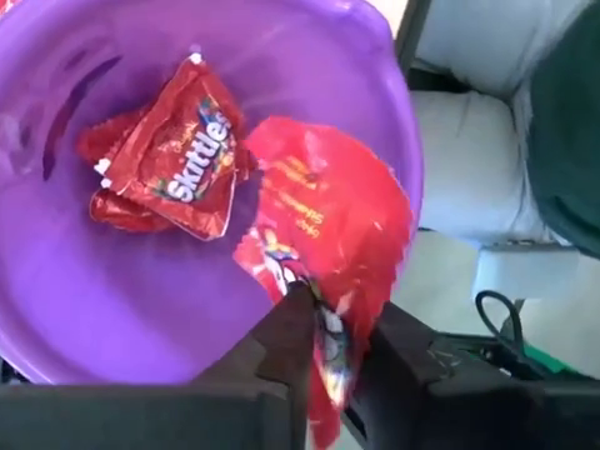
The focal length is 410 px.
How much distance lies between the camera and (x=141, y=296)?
19.1cm

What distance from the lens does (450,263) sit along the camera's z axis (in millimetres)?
1487

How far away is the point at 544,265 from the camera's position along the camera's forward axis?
0.531 metres

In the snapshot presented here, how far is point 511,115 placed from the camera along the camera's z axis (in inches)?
20.52

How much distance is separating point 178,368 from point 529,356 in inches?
15.54

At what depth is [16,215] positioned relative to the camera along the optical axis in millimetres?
136

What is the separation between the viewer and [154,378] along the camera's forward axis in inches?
6.34

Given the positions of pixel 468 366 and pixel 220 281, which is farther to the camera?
pixel 220 281

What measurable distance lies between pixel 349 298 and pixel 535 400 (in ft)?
0.173

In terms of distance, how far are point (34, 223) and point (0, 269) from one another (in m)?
0.032

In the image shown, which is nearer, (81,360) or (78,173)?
(81,360)

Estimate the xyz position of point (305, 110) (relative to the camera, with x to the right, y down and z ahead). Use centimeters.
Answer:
(0.3, -5.3, 18.8)

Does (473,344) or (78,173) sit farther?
(473,344)

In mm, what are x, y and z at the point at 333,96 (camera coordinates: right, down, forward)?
(14, -55, 175)

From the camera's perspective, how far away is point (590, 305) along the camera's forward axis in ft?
5.825

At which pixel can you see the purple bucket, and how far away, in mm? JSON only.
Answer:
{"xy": [40, 300], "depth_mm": 138}

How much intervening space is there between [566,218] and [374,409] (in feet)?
1.625

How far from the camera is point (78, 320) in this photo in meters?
0.152

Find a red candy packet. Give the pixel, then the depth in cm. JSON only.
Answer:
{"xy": [328, 244], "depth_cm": 9.1}
